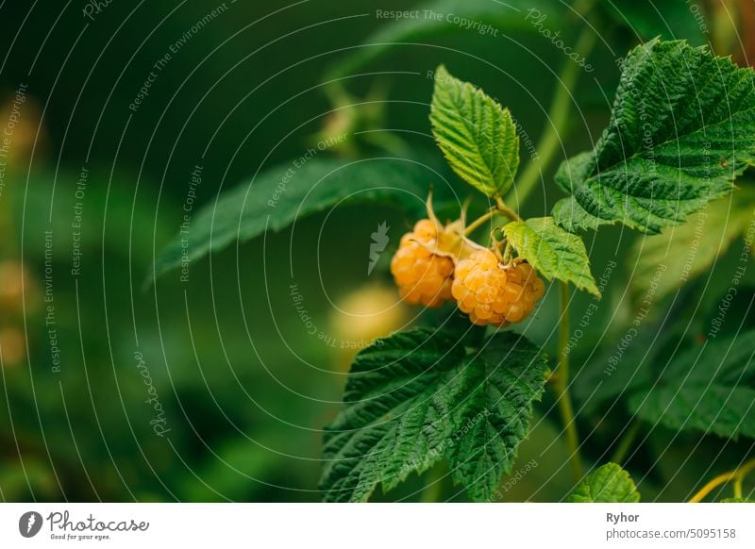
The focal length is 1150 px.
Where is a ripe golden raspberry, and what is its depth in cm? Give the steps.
Position in the image: (495, 290)
Endpoints: (454, 280), (539, 298)
Apparent size = sqrt((539 - 454)^2 + (298 - 280)^2) = 87 px
Real size: about 1.7 cm
Depth = focal length * real size / apparent size = 1150 * 1.7 / 87 = 22.5 cm
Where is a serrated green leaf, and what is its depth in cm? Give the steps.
Position in the image: (294, 200)
Endpoints: (159, 257), (430, 169)
Apparent size = sqrt((430 - 159)^2 + (257 - 169)^2) = 285 px
Real size: about 7.4 cm
Depth = focal length * real size / apparent size = 1150 * 7.4 / 285 = 29.9 cm
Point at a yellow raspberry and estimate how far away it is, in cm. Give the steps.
Position in the image: (423, 267)
Endpoints: (416, 223), (427, 306)
Apparent size = sqrt((427 - 416)^2 + (306 - 223)^2) = 84 px
Real size: about 1.8 cm
Depth = focal length * real size / apparent size = 1150 * 1.8 / 84 = 24.6 cm
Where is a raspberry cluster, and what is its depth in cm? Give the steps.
Position in the image: (462, 276)
Endpoints: (396, 252), (534, 303)
Apparent size = sqrt((534 - 396)^2 + (303 - 252)^2) = 147 px
Real size: about 3.0 cm
Depth = focal length * real size / apparent size = 1150 * 3.0 / 147 = 23.5 cm
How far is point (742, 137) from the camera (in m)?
0.234
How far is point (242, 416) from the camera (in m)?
0.388
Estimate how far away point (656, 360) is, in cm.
28.6
